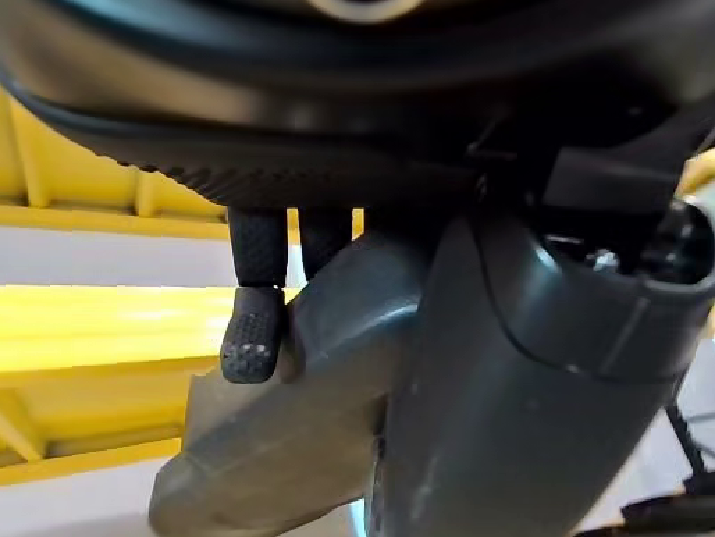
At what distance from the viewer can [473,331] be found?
0.07 metres

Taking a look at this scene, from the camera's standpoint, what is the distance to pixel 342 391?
0.339 ft

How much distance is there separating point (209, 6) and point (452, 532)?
0.09m

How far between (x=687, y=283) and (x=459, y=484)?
0.05 m

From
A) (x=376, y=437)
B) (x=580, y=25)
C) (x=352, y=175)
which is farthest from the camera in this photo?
(x=376, y=437)

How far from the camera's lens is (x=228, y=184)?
79 millimetres

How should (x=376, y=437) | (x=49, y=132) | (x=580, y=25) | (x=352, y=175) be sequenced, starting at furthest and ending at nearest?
(x=49, y=132) > (x=376, y=437) > (x=352, y=175) > (x=580, y=25)

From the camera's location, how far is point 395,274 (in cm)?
9.1

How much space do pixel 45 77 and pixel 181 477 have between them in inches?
5.70

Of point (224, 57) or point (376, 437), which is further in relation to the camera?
point (376, 437)

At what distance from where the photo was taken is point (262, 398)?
0.397ft

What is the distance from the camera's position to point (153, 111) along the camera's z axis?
0.202 ft

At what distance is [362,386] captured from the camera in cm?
10.0

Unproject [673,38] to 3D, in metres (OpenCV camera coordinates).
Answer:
(0.033, -0.024, 0.044)

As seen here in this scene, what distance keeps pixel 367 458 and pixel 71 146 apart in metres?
0.19

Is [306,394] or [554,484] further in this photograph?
[306,394]

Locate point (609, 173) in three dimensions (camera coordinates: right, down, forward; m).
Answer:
(0.032, -0.012, 0.054)

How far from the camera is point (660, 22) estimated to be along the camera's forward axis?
0.04m

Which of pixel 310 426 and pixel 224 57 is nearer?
pixel 224 57

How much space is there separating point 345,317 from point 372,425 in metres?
0.03

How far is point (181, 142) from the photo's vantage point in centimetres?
6.5

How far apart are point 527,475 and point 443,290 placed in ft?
0.11

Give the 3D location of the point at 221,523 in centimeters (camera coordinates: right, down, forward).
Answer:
(-5.3, 10.0, 16.1)
